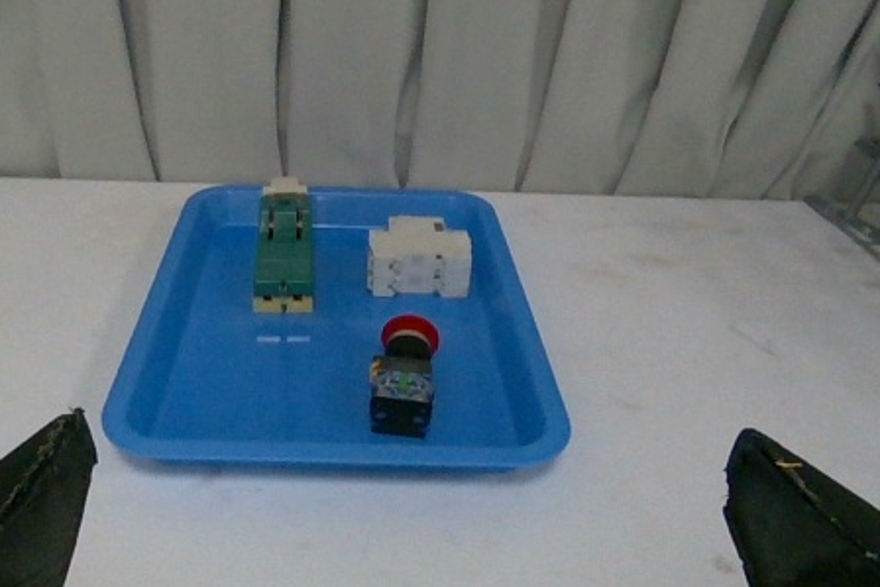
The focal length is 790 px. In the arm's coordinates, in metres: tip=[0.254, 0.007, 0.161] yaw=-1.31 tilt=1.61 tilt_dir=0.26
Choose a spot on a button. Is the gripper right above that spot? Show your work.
Button: pixel (405, 373)
Where the gripper would land: below the image
Error right in the image ≈ 0.043 m
Error up in the image ≈ 0.303 m
Image right, in the arm's axes = (cos(yaw), sin(yaw)) = (cos(-1.31), sin(-1.31)) = (0.258, -0.966)
Image up, in the arm's axes = (-sin(yaw), cos(yaw)) = (0.966, 0.258)
Move = error right · image right + error up · image up = 0.043 · (0.258, -0.966) + 0.303 · (0.966, 0.258) = (0.304, 0.037) m
Target = tip + move = (0.254, 0.007) + (0.304, 0.037) = (0.558, 0.044) m
Length of the move = √(0.304² + 0.037²) = 0.306 m
Lined up (within 0.02 m)? 0.306 ≥ 0.02, so no
